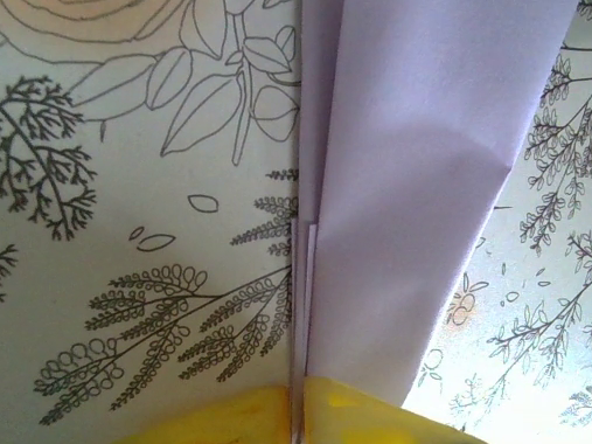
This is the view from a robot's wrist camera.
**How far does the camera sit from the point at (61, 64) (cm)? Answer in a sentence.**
The estimated depth of the point at (61, 64) from the camera is 6.4 cm.

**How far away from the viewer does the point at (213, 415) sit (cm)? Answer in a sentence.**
The point at (213, 415) sits 7.4 cm from the camera.

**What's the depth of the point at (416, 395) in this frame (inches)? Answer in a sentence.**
The range from the camera to the point at (416, 395) is 4.4 in.

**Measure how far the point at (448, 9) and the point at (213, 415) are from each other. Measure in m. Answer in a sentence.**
Measured point to point, the point at (448, 9) and the point at (213, 415) are 0.084 m apart.

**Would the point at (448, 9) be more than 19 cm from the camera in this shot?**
no

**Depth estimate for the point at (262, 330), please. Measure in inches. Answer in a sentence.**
Relative to the camera, the point at (262, 330) sits at a depth of 3.4 in.

